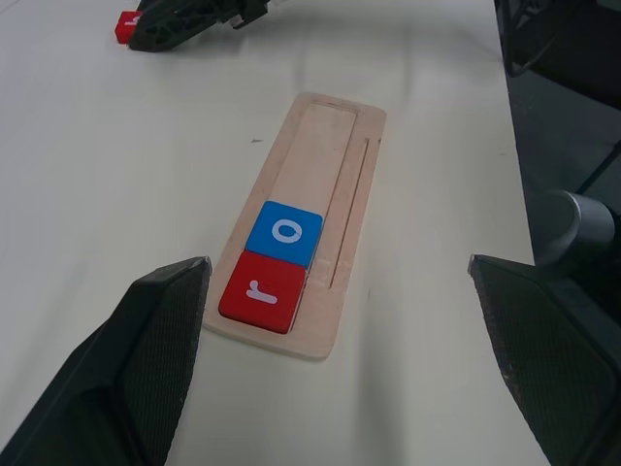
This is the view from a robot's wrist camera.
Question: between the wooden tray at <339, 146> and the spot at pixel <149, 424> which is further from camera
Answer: The wooden tray at <339, 146>, by depth.

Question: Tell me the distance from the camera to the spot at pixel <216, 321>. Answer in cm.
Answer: Estimated at 14.2 cm.

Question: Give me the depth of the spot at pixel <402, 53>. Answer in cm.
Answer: Around 27.5 cm.

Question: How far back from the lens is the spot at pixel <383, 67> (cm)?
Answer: Roughly 26.4 cm.

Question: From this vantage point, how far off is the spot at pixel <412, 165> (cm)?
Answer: 20.9 cm from the camera.

